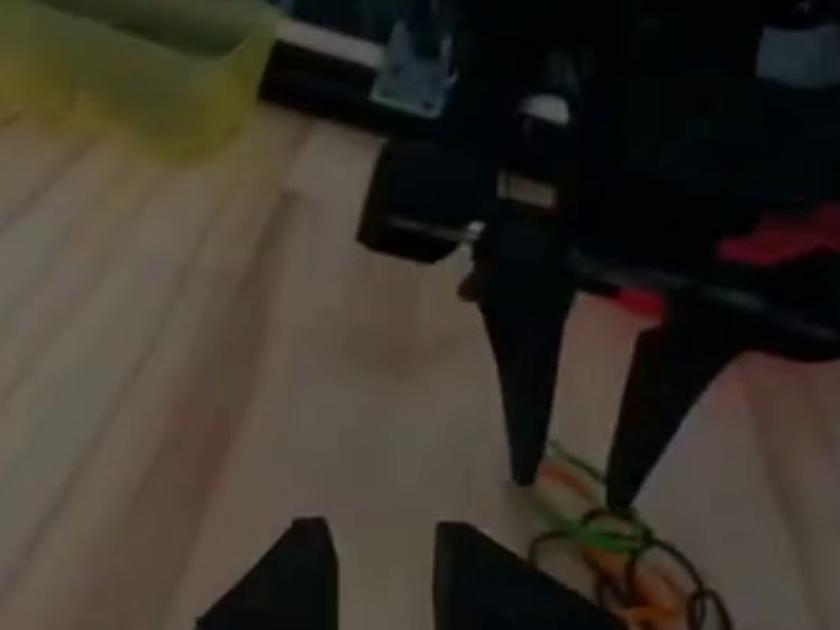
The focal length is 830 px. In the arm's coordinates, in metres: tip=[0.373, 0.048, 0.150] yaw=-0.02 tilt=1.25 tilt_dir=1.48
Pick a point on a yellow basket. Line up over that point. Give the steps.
Yellow basket: at (93, 39)
Where the gripper would land: below the picture
Error right in the picture ≈ -0.124 m
Error up in the picture ≈ 0.412 m
Picture right, in the arm's axes = (cos(yaw), sin(yaw)) = (cos(-0.02), sin(-0.02)) = (1.000, -0.020)
Picture up, in the arm's axes = (-sin(yaw), cos(yaw)) = (0.020, 1.000)
Move = error right · picture right + error up · picture up = -0.124 · (1.000, -0.020) + 0.412 · (0.020, 1.000) = (-0.116, 0.414) m
Target = tip + move = (0.373, 0.048) + (-0.116, 0.414) = (0.257, 0.462) m
Length of the move = √((-0.116)² + 0.414²) = 0.430 m
Lined up before the move (within 0.02 m)? 0.430 ≥ 0.02, so no
